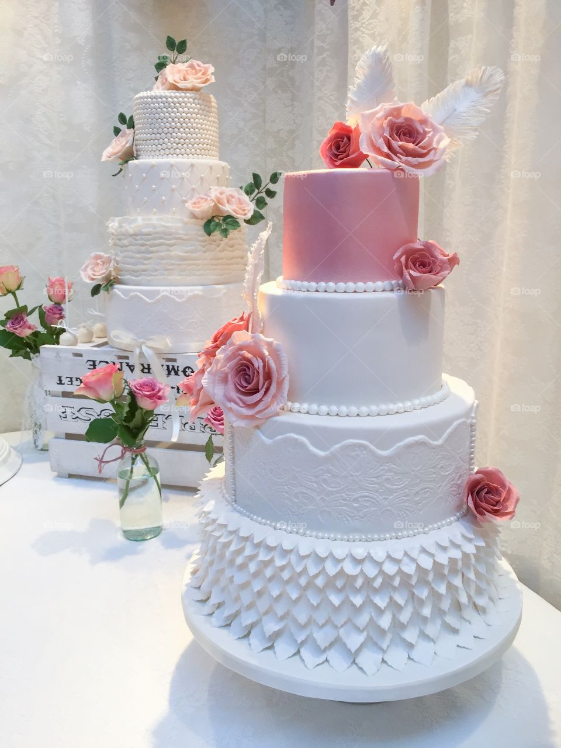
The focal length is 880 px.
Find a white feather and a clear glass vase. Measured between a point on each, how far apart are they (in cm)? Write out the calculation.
White feather: at (256, 277), depth ~ 90.7 cm
Clear glass vase: at (139, 496), depth ~ 124.8 cm
Difference in the image plane ~ 32.6 cm
Depth difference = 124.8 - 90.7 = 34.1 cm
Distance = sqrt(difference in the image plane**2 + depth difference**2) = sqrt(32.6**2 + 34.1**2) = 47.2 cm
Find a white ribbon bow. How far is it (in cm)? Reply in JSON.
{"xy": [152, 361], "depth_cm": 130.3}
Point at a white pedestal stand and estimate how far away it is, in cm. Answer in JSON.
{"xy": [353, 675], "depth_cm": 84.3}
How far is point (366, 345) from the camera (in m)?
0.890
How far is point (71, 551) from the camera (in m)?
1.213
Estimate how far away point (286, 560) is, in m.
0.874
